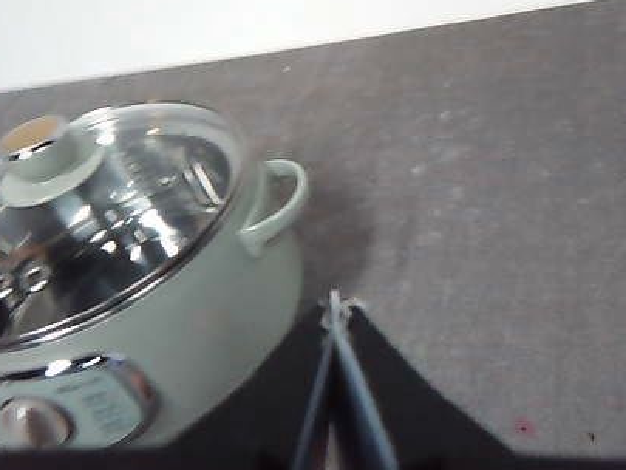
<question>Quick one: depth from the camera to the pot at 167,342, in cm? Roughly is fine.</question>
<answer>Somewhere near 40 cm.</answer>
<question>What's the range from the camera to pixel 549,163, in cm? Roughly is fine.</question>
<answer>56 cm from the camera.</answer>
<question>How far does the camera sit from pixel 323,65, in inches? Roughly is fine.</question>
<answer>Estimated at 31 in.</answer>
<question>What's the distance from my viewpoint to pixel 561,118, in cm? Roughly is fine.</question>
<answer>The camera is 60 cm from pixel 561,118.</answer>
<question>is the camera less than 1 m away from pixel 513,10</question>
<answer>yes</answer>
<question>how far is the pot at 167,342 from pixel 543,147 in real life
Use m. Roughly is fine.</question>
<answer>Somewhere around 0.35 m.</answer>
